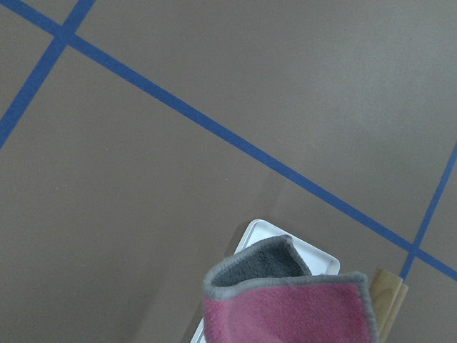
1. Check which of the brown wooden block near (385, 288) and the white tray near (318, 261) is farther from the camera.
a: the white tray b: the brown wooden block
a
